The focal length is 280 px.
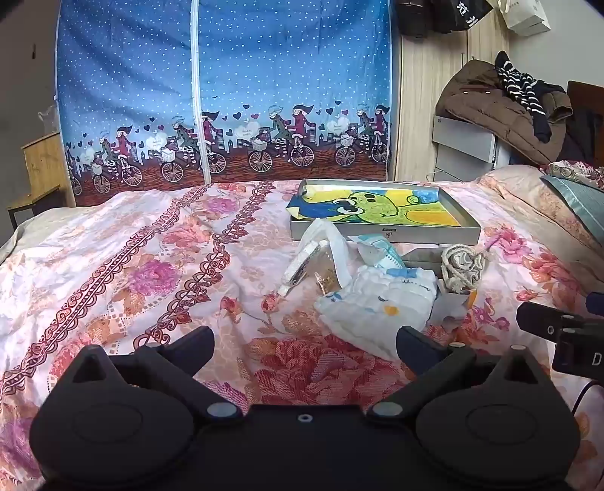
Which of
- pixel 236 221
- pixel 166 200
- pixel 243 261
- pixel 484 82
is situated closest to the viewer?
pixel 243 261

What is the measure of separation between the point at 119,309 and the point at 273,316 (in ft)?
0.695

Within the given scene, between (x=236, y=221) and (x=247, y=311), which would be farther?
(x=236, y=221)

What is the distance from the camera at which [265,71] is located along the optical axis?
0.937 metres

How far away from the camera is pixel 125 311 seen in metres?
0.314

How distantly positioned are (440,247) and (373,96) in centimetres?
98.4

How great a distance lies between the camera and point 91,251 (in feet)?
1.438

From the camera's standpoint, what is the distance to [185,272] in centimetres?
39.0

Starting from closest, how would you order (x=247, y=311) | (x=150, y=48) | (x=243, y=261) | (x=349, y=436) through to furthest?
(x=349, y=436)
(x=247, y=311)
(x=243, y=261)
(x=150, y=48)

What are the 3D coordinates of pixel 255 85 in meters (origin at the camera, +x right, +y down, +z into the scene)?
(-0.199, -0.693, 0.959)

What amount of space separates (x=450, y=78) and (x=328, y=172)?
807 mm

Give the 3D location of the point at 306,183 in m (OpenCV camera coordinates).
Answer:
(0.002, -0.191, 0.690)

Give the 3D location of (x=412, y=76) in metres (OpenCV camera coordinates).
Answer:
(0.501, -0.858, 1.050)

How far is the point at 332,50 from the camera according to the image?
94.2cm

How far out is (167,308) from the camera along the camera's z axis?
32.5 centimetres

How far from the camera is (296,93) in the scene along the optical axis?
1.011m

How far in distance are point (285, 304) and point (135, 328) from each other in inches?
7.52

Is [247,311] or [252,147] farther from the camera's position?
[252,147]

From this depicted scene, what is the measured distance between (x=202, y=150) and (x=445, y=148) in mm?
1093

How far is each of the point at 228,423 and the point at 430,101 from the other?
146.1 centimetres

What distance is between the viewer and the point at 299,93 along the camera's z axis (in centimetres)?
101.5

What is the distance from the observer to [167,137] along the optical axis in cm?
99.9

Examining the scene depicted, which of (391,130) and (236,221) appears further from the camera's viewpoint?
(391,130)
